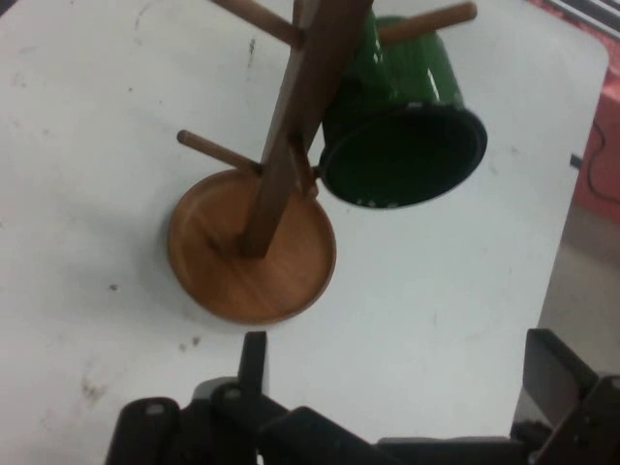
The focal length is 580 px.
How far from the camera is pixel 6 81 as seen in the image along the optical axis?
0.544 m

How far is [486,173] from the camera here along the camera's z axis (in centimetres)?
62.2

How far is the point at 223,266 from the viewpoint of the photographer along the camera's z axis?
0.508 meters

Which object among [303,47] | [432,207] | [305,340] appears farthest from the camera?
[432,207]

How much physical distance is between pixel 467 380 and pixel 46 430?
1.133 ft

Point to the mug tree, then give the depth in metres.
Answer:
(256, 242), 0.487 metres

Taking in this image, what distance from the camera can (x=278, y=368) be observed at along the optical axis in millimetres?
491

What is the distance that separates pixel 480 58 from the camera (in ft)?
2.256

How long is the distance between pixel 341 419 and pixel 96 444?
0.191 metres

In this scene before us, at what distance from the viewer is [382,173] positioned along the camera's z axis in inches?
14.08

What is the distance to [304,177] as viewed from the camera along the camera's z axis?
308mm

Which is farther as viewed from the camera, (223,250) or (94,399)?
(223,250)

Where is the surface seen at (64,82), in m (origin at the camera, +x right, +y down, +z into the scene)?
(-0.231, -0.141, 0.556)

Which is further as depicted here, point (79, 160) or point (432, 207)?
point (432, 207)

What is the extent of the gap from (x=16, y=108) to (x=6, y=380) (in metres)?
0.245

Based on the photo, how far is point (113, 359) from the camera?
1.532 feet

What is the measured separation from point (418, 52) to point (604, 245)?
4.004 ft

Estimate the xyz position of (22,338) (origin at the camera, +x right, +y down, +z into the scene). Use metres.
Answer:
(-0.223, 0.083, 0.459)
